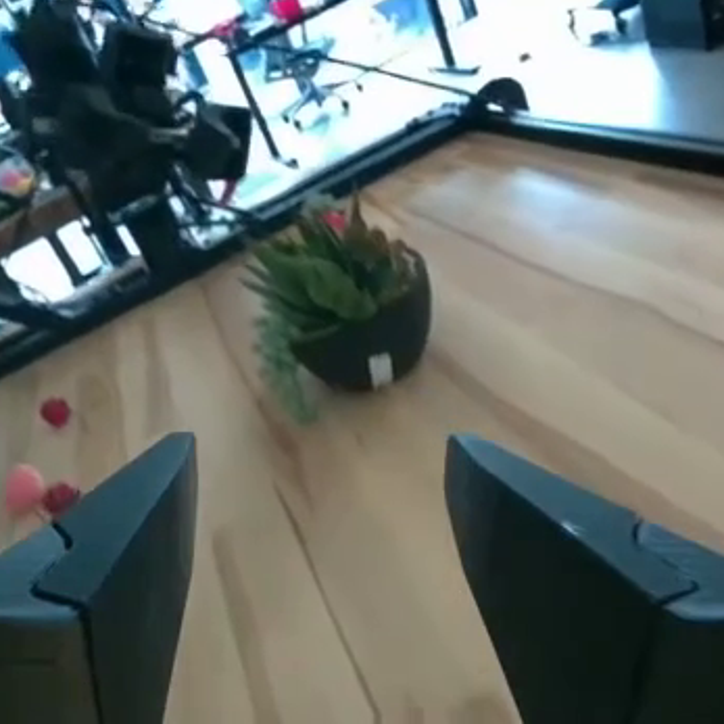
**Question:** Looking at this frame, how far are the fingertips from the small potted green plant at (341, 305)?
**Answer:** 10.6in

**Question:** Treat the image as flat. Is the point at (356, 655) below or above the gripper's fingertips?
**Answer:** below

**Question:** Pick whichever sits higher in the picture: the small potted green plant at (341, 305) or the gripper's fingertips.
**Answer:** the small potted green plant at (341, 305)

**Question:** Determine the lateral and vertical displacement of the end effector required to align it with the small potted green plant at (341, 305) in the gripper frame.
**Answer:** right by 1.0in, down by 2.1in

